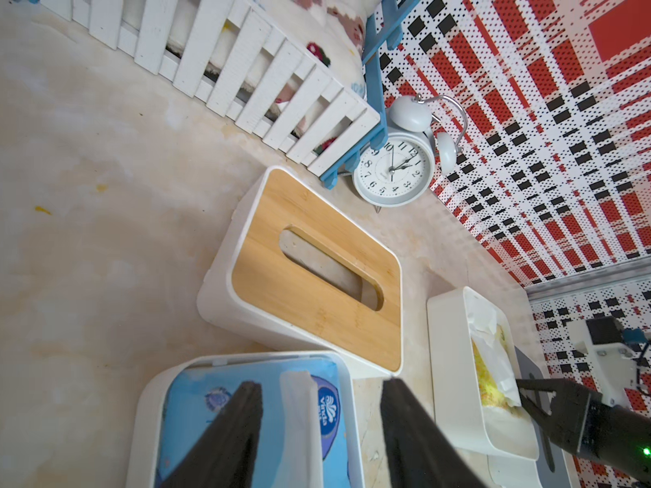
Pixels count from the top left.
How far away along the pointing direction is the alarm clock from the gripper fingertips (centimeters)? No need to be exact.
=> 29 cm.
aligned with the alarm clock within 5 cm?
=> No.
